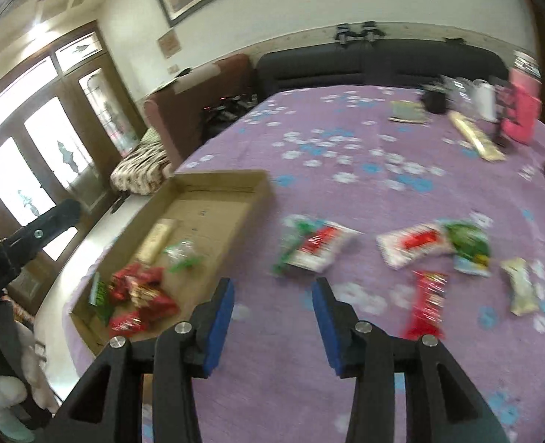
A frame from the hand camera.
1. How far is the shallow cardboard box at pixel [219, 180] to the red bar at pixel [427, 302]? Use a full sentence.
A straight line from the shallow cardboard box at pixel [219, 180] to the red bar at pixel [427, 302] would be 308 millimeters long.
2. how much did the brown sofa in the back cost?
i can't tell what the sofa cost from a photo.
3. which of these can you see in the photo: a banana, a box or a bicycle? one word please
box
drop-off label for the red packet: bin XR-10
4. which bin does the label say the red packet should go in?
the label says it should go in bin XR-10.
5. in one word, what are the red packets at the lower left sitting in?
box
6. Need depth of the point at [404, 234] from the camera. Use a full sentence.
Looking through the camera, the point at [404, 234] is about 200 millimeters away.
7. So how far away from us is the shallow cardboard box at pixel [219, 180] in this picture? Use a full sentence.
The estimated depth of the shallow cardboard box at pixel [219, 180] from the camera is 336 millimeters.
